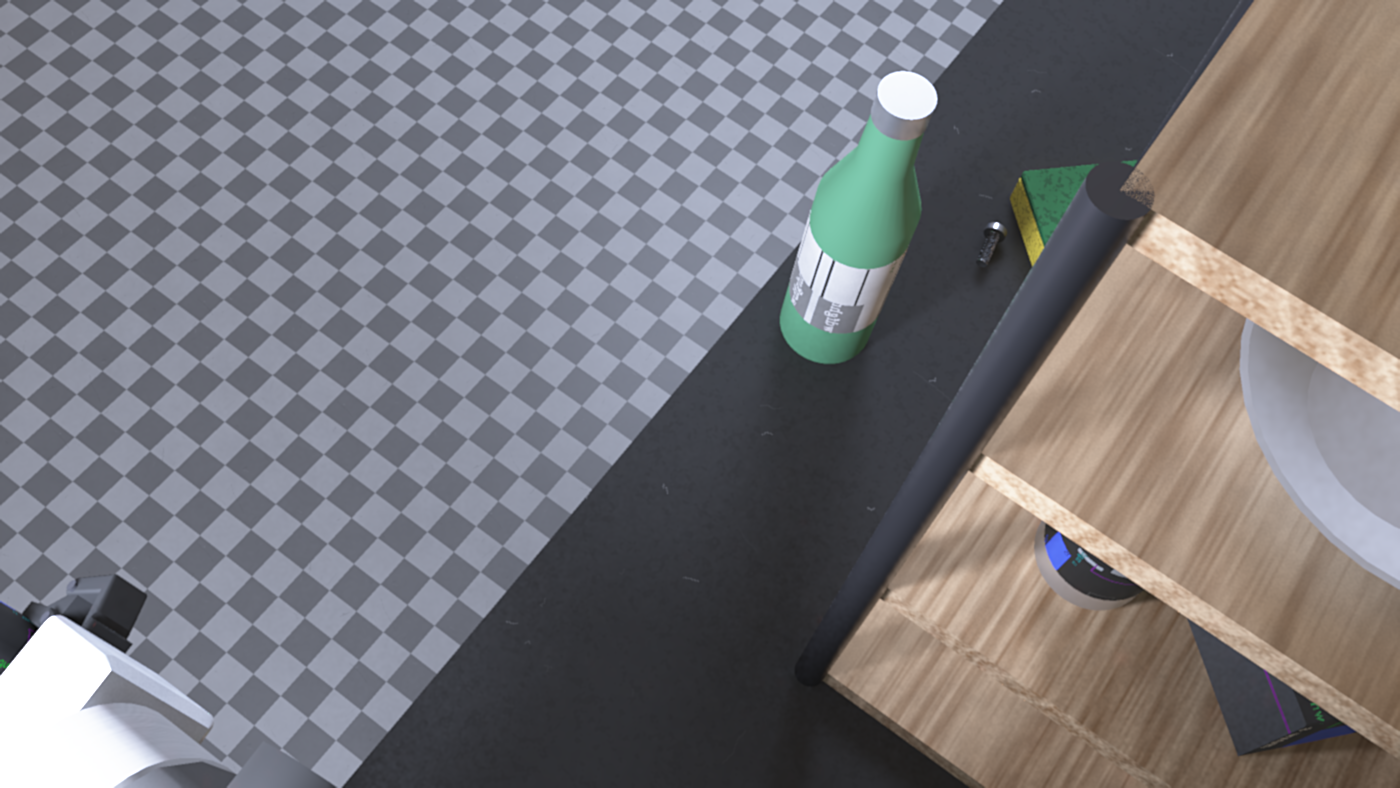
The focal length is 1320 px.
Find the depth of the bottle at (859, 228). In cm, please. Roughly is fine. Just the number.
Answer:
72
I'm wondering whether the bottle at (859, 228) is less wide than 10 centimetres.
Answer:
Yes
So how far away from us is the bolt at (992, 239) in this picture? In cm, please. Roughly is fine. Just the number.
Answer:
90
